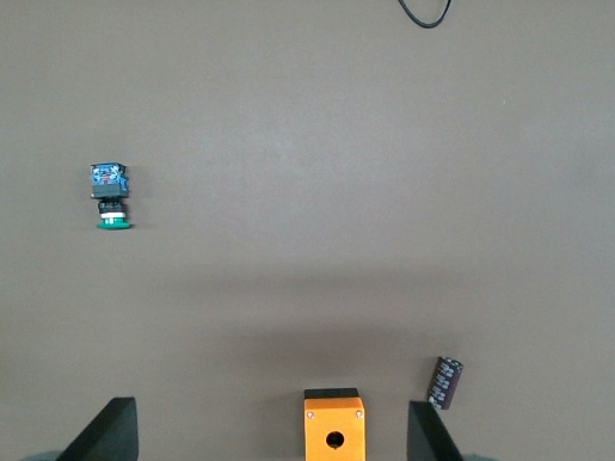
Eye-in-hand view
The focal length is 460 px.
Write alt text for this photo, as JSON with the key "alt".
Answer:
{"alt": "A robot gripper's view of a plain grey-brown surface with a few small electrical parts spread out on it."}
Estimate the distance between the camera and the spot at pixel <326, 128>. [cm] Roughly is fine. Don't use digits.
Answer:
fifty-nine centimetres
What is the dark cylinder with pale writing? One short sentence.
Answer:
It looks like an electrolytic capacitor.
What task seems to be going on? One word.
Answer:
Grasping
If you stretched a string from the spot at pixel <300, 198> straight to the orange box at <336, 422>, how long would it be in cm? Roughly is fine. Don't use digits.
Answer:
twenty-eight centimetres
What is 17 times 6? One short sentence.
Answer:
17 times 6 is 102.
What is the distance between the camera and the orange box at <336, 422> in cm? Roughly is fine. Don't use digits.
Answer:
fifty-five centimetres
